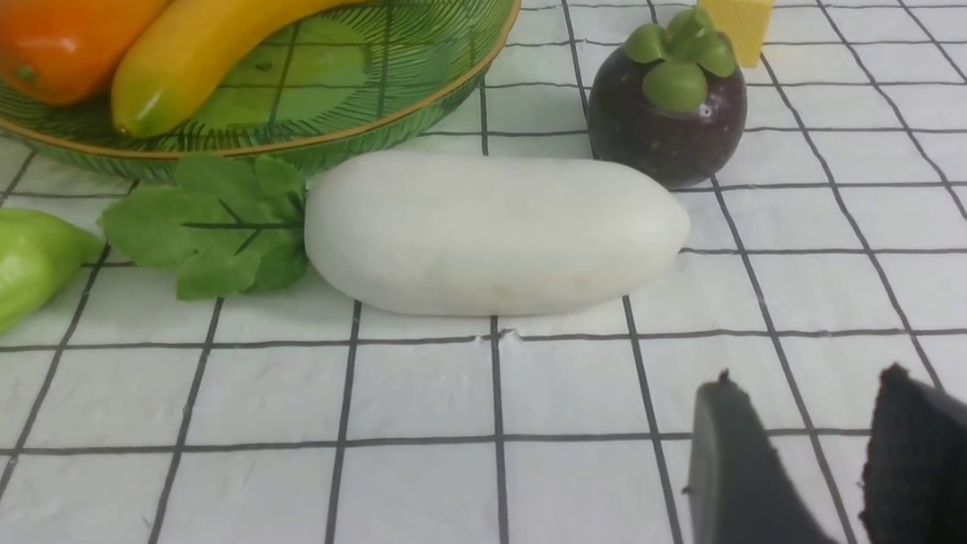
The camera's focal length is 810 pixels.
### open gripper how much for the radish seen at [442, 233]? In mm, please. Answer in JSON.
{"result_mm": 55}

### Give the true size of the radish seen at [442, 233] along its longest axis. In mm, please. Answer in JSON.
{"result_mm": 201}

